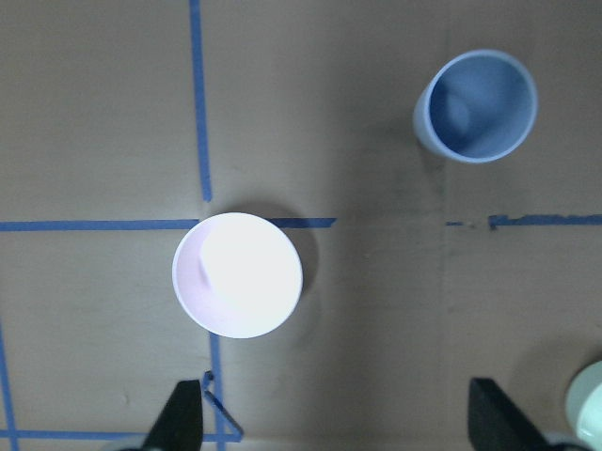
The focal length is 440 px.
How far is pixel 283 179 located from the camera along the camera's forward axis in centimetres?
42.9

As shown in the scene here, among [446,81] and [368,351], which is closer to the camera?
[446,81]

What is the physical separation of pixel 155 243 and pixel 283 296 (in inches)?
5.65

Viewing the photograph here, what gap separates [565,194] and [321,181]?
237 millimetres

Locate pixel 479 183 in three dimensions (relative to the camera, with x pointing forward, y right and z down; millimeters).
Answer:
(422, 169, -40)

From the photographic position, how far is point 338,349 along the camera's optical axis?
1.491 ft

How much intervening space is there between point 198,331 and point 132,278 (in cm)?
8.8

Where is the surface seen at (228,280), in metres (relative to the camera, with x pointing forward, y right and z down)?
(0.444, -0.079, 0.057)

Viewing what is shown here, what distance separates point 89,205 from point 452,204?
364 mm

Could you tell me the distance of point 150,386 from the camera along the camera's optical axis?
1.545ft

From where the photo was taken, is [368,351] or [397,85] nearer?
[397,85]

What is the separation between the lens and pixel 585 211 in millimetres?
421

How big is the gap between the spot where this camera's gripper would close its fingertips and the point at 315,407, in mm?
335

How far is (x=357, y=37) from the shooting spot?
0.406m

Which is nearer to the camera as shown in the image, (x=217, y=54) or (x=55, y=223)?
(x=217, y=54)

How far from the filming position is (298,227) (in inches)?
17.17

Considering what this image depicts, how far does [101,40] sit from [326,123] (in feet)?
0.756

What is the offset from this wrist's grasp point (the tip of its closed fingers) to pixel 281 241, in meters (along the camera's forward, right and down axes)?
(0.251, -0.034, -0.042)

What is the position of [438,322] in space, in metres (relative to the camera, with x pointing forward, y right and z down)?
(0.445, 0.137, 0.100)

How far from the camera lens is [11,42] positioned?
0.420 m

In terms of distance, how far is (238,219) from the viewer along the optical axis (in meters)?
0.409

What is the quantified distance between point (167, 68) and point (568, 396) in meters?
0.513

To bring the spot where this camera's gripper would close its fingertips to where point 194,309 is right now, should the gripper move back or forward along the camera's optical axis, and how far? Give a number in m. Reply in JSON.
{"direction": "forward", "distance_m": 0.251}

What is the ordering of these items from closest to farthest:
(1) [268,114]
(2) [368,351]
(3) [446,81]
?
1. (3) [446,81]
2. (1) [268,114]
3. (2) [368,351]

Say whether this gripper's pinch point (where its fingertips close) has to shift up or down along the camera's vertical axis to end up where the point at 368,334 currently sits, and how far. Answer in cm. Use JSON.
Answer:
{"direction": "down", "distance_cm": 5.6}

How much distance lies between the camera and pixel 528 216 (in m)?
0.425

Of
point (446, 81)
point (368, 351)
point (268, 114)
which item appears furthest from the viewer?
point (368, 351)
